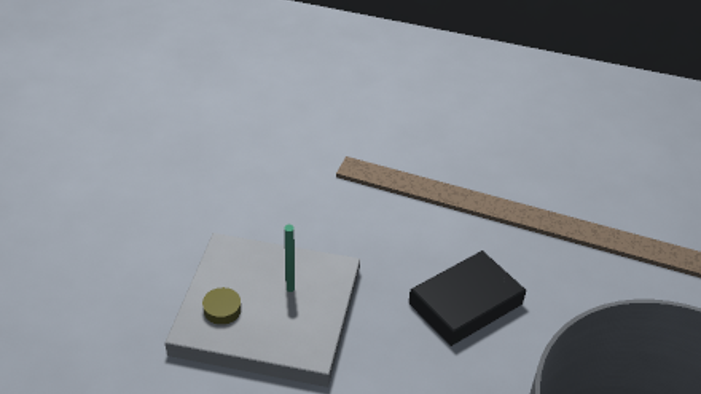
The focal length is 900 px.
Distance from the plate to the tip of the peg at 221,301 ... 0.6 cm
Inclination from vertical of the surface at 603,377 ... 6°
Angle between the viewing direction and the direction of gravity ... 47°
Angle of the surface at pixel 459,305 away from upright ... 90°
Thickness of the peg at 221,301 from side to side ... 1.9 cm
